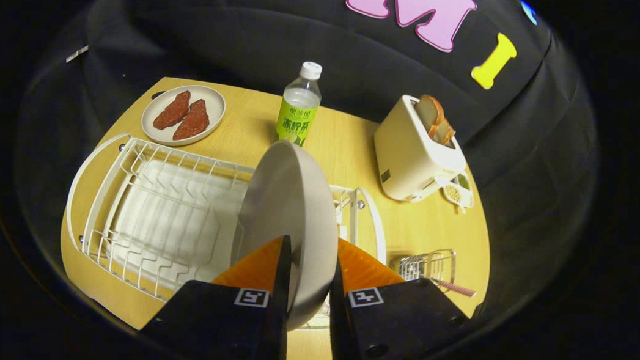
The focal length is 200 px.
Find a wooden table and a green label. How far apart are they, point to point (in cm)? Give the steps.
Wooden table: at (348, 145), depth ≈ 48.1 cm
Green label: at (301, 106), depth ≈ 29.6 cm
Offset across the image ≈ 11.9 cm
Depth offset = 48.1 - 29.6 = 18.5 cm
Distance = √(offset across the image² + depth offset²) = √(11.9² + 18.5²) = 22.0 cm
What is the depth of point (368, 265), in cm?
9.4
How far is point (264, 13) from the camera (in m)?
0.35
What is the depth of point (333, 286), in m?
0.08
